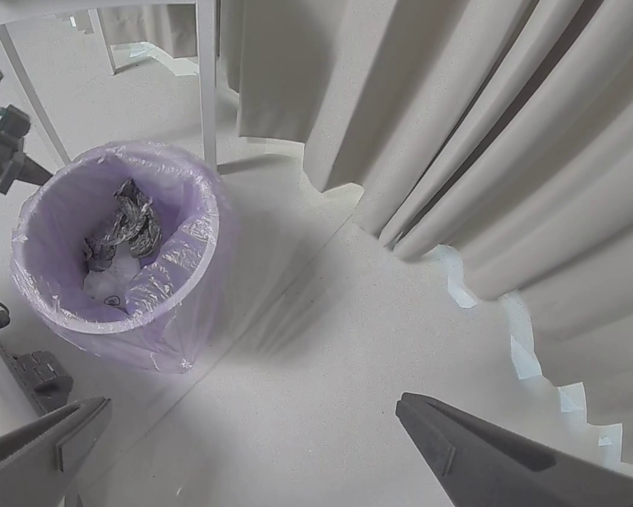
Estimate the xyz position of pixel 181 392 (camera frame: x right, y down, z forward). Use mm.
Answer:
(-202, 218, 432)

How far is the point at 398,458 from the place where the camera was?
18.68 inches

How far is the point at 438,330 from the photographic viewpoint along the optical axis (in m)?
0.595

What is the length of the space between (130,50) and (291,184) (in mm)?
686

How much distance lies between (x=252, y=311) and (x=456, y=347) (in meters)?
0.397

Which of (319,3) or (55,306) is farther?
(319,3)

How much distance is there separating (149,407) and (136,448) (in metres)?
0.067

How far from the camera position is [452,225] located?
19.91 inches

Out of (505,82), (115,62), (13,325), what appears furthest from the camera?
(115,62)

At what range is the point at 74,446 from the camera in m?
0.053

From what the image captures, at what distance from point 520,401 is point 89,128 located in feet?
3.725

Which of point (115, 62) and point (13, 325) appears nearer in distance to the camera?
point (13, 325)

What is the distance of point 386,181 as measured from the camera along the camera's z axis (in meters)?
0.501

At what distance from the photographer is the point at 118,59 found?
70.8cm

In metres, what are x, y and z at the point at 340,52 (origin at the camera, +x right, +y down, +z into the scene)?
(0.049, -0.312, 0.445)

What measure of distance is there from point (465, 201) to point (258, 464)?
49.3cm

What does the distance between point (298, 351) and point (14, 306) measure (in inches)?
20.41

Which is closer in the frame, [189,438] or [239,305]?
[189,438]

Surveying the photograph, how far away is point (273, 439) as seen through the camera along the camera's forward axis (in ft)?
1.447

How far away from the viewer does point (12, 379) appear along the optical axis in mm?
206

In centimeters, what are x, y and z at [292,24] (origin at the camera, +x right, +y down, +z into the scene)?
(-2.4, -36.8, 43.8)

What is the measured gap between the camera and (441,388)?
0.546m

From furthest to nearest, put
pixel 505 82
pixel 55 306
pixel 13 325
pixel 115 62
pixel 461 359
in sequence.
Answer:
1. pixel 115 62
2. pixel 461 359
3. pixel 13 325
4. pixel 505 82
5. pixel 55 306
